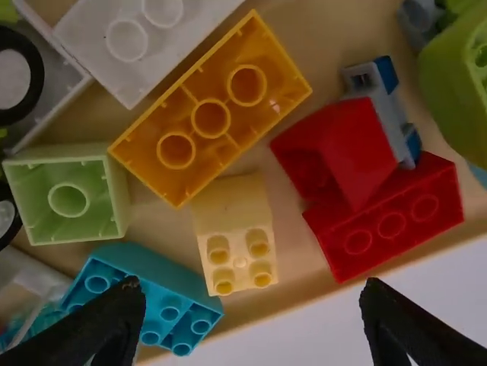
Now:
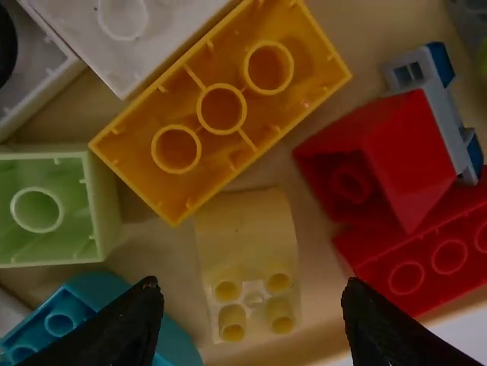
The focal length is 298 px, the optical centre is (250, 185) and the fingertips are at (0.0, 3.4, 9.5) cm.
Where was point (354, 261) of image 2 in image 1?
[317, 230]
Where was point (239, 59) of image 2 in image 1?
[223, 76]
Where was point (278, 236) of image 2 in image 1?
[258, 214]
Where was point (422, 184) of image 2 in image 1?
[367, 173]
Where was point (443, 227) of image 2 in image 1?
[384, 204]
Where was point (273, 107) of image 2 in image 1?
[251, 113]
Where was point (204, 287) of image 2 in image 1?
[200, 254]
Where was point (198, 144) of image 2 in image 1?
[193, 146]
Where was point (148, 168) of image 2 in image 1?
[154, 165]
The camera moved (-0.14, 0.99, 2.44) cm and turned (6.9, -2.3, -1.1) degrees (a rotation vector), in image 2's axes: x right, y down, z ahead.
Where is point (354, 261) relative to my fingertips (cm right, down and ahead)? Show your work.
Match in image 1: (317, 230)
Lens distortion: small
Without the rotation = (317, 230) rotated by (-6.9, 2.3, 1.1) degrees = (330, 270)
Disparity in x = 330 − 354 = -24 px
Pixels from centre = 330 − 250 = 80 px
Depth = (focal length × move right − pixels from centre × move ahead) ÷ disparity = (298 × (-0.14) − 80 × 2.44) ÷ (-24) = (-41.72 − 195.2) ÷ (-24) = -236.92 ÷ (-24) = 9.9 cm
Right of the camera = (x − centre x) × depth ÷ focal length = (354 − 250) × 9.9 ÷ 298 = 3.5 cm
Down from the camera = (y − centre y) × depth ÷ focal length = (261 − 185) × 9.9 ÷ 298 = 2.5 cm
Offset = (right, down, depth) − fingertips = (3.5, 2.5, 9.9) − (0.0, 3.4, 9.5) = (3.5, -0.9, 0.4) cm
Is that point where the fingertips would close? maybe
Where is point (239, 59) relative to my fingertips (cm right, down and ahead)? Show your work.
Match in image 1: (223, 76)
Lens distortion: small
Without the rotation = (223, 76) rotated by (-6.9, 2.3, 1.1) degrees = (237, 115)
Disparity in y = 115 − 59 = 56 px
Pixels from centre = 115 − 185 = -70 px
Depth = (focal length × move down − pixels from centre × move ahead) ÷ disparity = (298 × 0.99 − (-70) × 2.44) ÷ 56 = (295.02 − (-170.8)) ÷ 56 = 465.82 ÷ 56 = 8.3 cm
Right of the camera = (x − centre x) × depth ÷ focal length = (239 − 250) × 8.3 ÷ 298 = -0.3 cm
Down from the camera = (y − centre y) × depth ÷ focal length = (59 − 185) × 8.3 ÷ 298 = -3.5 cm
Offset = (right, down, depth) − fingertips = (-0.3, -3.5, 8.3) − (0.0, 3.4, 9.5) = (-0.3, -6.9, -1.2) cm
Is that point where the fingertips would close? no
